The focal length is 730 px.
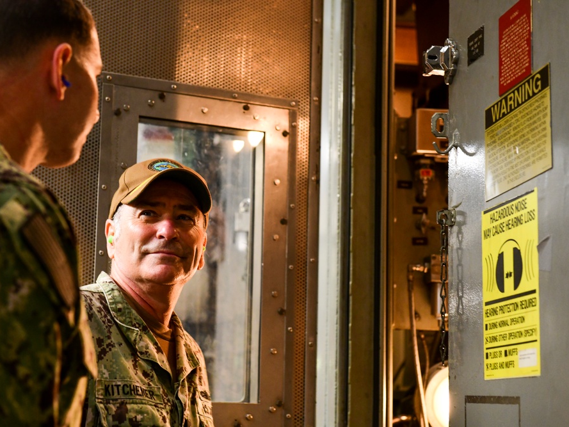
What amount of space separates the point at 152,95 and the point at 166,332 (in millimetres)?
995

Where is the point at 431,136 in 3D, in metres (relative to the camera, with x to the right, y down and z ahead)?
(0.73, -0.38, 3.64)

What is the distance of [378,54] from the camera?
2.42 metres

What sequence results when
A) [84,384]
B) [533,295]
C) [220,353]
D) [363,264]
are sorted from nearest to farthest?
[84,384] → [533,295] → [363,264] → [220,353]

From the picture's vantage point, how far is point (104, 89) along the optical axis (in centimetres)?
283

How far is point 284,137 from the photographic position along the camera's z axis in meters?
3.07

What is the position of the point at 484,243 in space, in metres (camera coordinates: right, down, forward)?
(0.53, 0.08, 1.96)

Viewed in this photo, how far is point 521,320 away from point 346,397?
27.9 inches

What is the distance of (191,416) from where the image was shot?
2292 millimetres

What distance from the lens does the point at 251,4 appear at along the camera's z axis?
3.12 metres

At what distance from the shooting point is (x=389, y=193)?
2318 millimetres

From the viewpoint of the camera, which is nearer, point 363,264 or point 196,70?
point 363,264

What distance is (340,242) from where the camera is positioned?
7.65ft

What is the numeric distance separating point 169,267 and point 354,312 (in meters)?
0.62

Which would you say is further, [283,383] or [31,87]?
[283,383]

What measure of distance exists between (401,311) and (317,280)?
725mm

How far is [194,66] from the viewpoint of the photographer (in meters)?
2.98

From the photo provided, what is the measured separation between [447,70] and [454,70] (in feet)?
0.09

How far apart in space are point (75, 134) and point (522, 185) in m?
1.07

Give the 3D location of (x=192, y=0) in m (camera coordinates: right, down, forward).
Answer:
(-0.38, -0.88, 3.02)

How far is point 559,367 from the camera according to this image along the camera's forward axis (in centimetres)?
155

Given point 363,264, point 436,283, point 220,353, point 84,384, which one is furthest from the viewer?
point 436,283

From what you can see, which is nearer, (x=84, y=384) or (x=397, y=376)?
(x=84, y=384)
